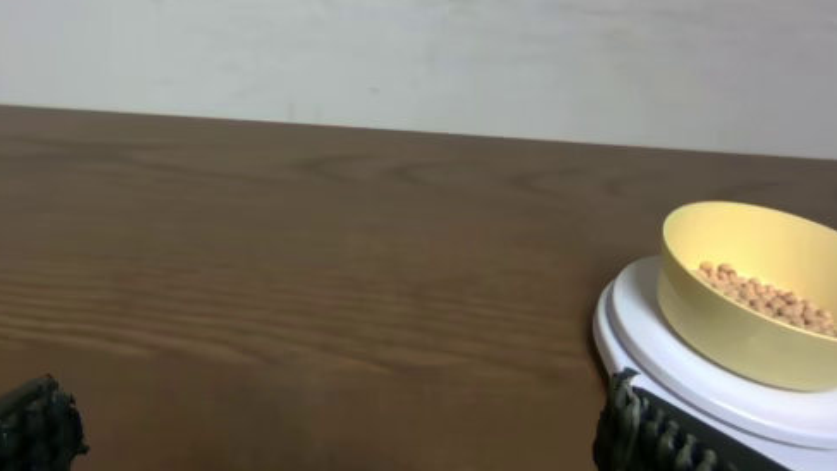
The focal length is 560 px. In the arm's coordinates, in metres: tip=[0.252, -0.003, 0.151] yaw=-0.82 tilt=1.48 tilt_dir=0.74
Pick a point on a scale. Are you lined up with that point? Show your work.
Scale: at (817, 432)
Going straight down, the gripper lands: below the image
Gap right in the image ~ 0.231 m
Gap up in the image ~ 0.106 m
Image right, in the arm's axes = (cos(yaw), sin(yaw)) = (cos(-0.82), sin(-0.82)) = (0.682, -0.731)
Image up, in the arm's axes = (-sin(yaw), cos(yaw)) = (0.731, 0.682)
Move = gap right * image right + gap up * image up = 0.231 * (0.682, -0.731) + 0.106 * (0.731, 0.682) = (0.235, -0.097) m
Goal = tip + move = (0.252, -0.003) + (0.235, -0.097) = (0.487, -0.100) m
Length of the move = sqrt(0.235**2 + (-0.097)**2) = 0.254 m
Lined up (within 0.02 m)? 0.254 >= 0.02, so no
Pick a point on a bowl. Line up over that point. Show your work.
Bowl: at (779, 248)
Going straight down, the gripper lands: below the image
Gap right in the image ~ 0.263 m
Gap up in the image ~ 0.206 m
Image right, in the arm's axes = (cos(yaw), sin(yaw)) = (cos(-0.82), sin(-0.82)) = (0.682, -0.731)
Image up, in the arm's axes = (-sin(yaw), cos(yaw)) = (0.731, 0.682)
Move = gap right * image right + gap up * image up = 0.263 * (0.682, -0.731) + 0.206 * (0.731, 0.682) = (0.330, -0.052) m
Goal = tip + move = (0.252, -0.003) + (0.330, -0.052) = (0.582, -0.055) m
Length of the move = sqrt(0.330**2 + (-0.052)**2) = 0.334 m
Lined up before the move (within 0.02 m)? 0.334 >= 0.02, so no
